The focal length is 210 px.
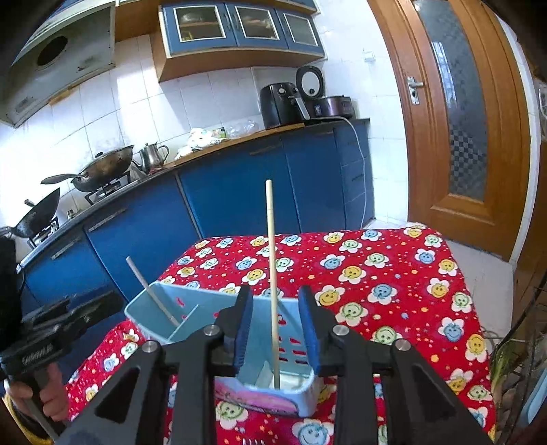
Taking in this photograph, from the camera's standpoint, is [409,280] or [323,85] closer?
[409,280]

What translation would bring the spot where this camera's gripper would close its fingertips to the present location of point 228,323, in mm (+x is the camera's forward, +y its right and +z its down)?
(-47, -21, 0)

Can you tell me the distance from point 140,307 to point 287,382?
184mm

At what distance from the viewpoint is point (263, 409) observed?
0.496 feet

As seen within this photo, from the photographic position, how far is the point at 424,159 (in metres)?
0.973

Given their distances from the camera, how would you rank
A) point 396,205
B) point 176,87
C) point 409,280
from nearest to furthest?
point 409,280, point 176,87, point 396,205

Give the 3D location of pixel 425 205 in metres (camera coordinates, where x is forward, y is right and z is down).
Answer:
(1.105, 0.991, -0.213)

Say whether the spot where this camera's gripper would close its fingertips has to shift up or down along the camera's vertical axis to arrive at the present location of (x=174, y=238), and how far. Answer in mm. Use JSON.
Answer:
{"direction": "up", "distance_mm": 33}

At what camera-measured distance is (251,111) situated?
1215 mm

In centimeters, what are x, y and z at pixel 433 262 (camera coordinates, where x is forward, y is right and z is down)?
(26.0, 25.3, 3.9)

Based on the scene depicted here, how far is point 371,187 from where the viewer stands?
1.400 metres

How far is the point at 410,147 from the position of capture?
1013mm

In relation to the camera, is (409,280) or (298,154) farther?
(298,154)

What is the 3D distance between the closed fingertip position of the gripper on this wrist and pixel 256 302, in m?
0.040

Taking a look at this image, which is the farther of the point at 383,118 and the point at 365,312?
the point at 383,118

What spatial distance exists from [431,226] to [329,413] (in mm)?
1412

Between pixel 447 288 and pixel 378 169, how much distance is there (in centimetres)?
132.9

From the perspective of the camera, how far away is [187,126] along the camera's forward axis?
40.07 inches

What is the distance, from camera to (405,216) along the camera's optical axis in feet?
4.278

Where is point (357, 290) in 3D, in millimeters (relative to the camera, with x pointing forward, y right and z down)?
(266, 114, 72)

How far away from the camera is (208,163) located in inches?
26.99

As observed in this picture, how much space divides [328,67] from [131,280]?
174.1 centimetres

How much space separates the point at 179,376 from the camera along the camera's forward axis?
2.00 inches

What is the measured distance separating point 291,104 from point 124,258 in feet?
3.617

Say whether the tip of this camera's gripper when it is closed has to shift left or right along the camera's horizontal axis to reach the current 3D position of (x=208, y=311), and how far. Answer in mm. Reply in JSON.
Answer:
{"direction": "left", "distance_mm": 69}

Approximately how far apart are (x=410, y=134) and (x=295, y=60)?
932 millimetres

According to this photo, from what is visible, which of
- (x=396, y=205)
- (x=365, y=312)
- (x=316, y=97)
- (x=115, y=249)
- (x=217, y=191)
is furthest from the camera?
(x=396, y=205)
